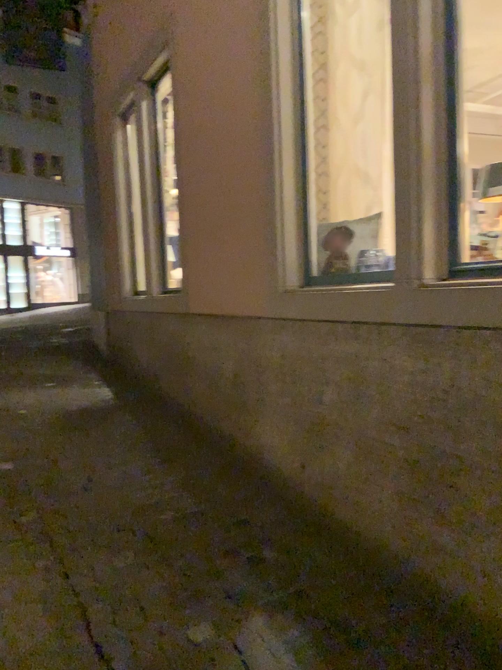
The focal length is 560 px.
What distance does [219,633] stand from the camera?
2014mm

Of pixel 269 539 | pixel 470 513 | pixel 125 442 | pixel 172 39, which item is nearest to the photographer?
pixel 470 513

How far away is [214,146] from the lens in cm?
379

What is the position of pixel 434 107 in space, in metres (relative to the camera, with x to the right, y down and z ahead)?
(0.70, -0.84, 2.12)

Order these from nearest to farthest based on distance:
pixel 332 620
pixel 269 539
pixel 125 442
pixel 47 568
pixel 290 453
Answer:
1. pixel 332 620
2. pixel 47 568
3. pixel 269 539
4. pixel 290 453
5. pixel 125 442

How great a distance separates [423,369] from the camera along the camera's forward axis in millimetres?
2111

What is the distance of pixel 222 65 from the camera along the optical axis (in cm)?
358

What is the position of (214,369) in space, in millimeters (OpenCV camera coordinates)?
(-250, 291, 3922)

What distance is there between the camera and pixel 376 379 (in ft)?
7.76

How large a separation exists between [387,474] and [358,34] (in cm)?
227

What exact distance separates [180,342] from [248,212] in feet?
4.75

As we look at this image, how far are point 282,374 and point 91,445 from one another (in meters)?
1.62

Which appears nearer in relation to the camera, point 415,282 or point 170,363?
point 415,282

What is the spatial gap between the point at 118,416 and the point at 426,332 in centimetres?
305

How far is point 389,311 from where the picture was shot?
89.8 inches

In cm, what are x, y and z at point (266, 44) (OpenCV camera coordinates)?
(9, -154, 303)

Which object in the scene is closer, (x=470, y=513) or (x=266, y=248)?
(x=470, y=513)

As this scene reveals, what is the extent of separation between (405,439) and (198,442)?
200 centimetres

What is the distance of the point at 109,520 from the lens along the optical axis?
9.32 feet

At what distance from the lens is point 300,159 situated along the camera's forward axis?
3109 mm

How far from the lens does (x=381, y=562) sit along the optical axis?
92.6 inches

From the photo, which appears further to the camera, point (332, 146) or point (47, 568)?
point (332, 146)

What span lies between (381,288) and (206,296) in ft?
6.25
